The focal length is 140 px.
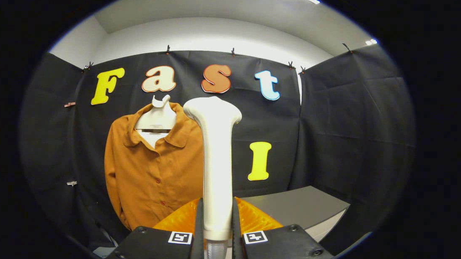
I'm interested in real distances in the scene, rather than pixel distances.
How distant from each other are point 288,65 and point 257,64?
37.3 centimetres

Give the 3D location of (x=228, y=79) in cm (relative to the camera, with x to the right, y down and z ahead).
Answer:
(-1.3, -40.7, 91.7)

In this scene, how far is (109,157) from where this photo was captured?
1.095 ft

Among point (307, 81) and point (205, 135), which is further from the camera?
point (307, 81)

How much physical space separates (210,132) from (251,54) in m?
1.18

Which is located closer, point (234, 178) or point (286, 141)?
point (234, 178)

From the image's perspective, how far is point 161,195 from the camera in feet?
1.17

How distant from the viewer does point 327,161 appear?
76.2 cm

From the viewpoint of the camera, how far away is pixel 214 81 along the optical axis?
89.2 centimetres

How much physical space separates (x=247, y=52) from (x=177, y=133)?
1046 millimetres

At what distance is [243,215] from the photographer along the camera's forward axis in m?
0.09

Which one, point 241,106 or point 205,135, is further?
point 241,106

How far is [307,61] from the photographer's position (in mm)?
1197

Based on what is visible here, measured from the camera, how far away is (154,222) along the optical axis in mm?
329

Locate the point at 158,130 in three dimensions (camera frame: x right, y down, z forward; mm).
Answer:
(-238, -1, 412)

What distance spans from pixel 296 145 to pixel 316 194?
2.036 feet

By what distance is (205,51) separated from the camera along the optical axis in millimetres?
902
